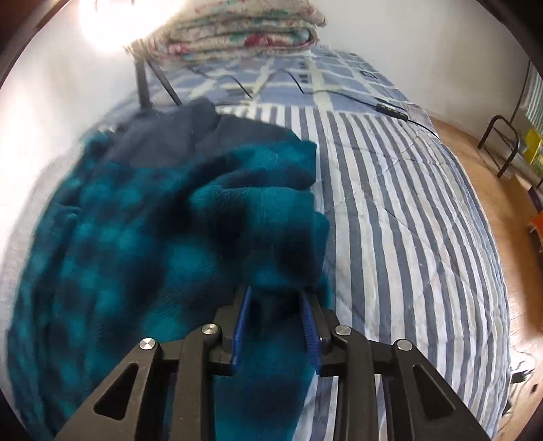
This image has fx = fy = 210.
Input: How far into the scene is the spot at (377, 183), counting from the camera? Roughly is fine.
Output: About 0.20 metres.
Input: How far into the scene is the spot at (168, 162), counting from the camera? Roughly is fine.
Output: About 0.20 metres.
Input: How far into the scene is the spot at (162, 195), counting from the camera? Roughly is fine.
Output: About 0.15 metres.
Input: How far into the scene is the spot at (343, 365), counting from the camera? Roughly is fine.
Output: About 0.06 metres.
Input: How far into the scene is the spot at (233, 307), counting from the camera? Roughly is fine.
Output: About 0.09 metres.
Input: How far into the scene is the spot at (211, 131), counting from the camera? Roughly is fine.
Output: About 0.23 metres.
